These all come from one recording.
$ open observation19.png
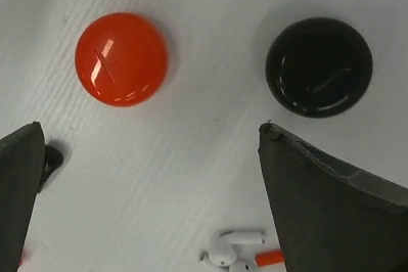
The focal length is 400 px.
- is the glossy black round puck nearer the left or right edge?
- right
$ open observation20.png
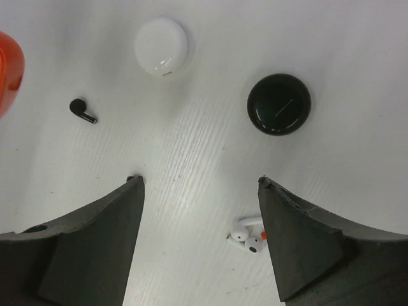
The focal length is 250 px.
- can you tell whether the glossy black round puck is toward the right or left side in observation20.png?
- right
